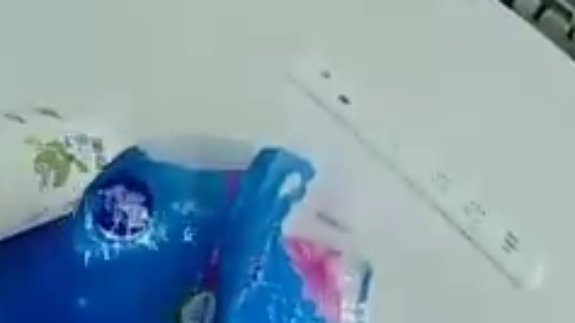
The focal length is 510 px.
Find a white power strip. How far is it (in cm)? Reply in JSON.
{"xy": [319, 83], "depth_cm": 46.0}
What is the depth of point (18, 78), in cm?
36.4
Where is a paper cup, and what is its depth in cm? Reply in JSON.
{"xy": [23, 168], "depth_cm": 22.0}
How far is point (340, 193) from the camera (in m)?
0.368
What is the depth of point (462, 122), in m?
0.484
